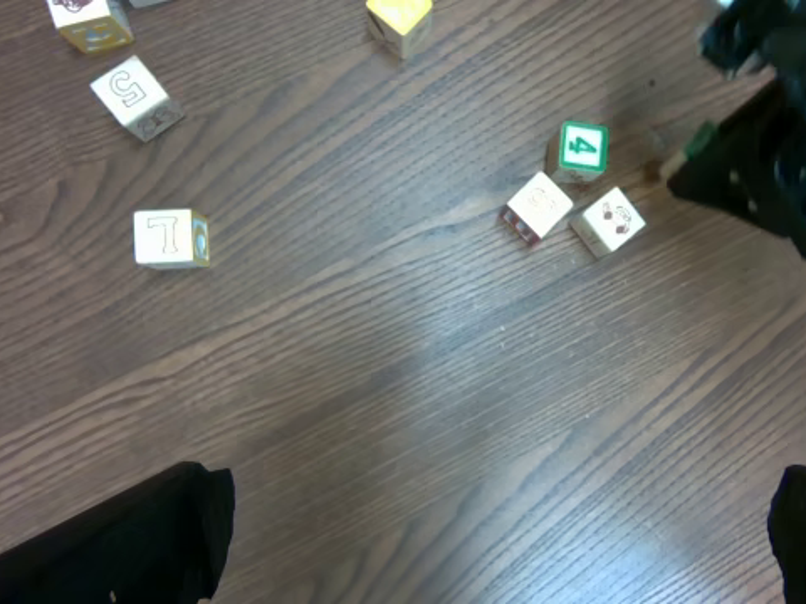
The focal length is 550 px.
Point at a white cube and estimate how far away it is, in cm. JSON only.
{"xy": [130, 91], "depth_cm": 30.0}
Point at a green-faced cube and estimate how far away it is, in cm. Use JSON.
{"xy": [573, 161], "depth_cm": 33.4}
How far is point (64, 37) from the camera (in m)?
0.308
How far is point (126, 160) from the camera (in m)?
0.329
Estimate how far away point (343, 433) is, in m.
0.337
